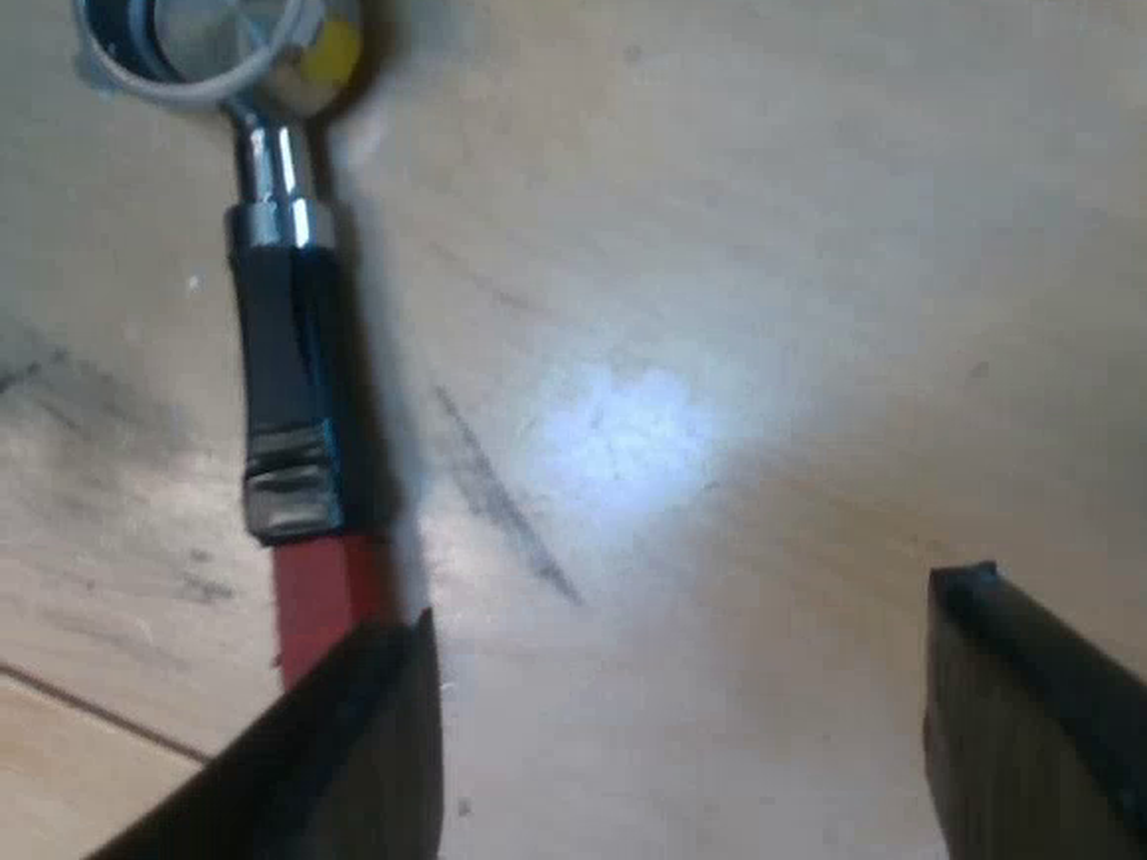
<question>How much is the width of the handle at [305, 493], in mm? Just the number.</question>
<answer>24</answer>
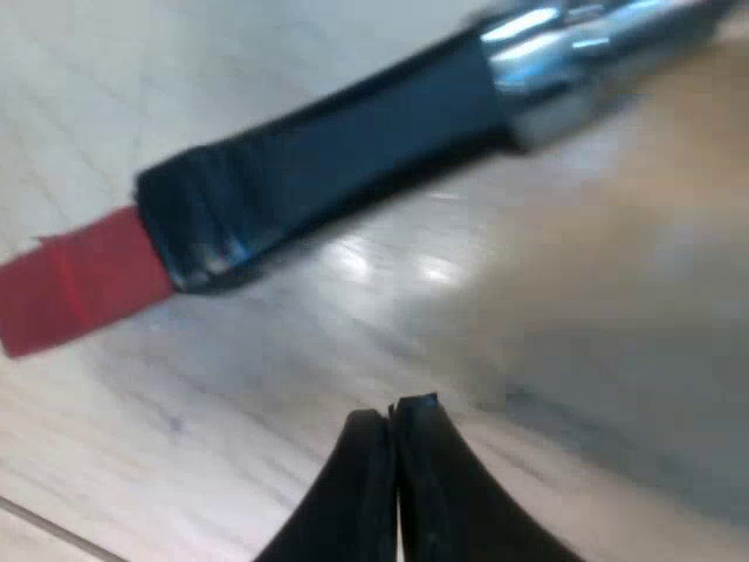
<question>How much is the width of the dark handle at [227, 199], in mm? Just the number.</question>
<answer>19</answer>
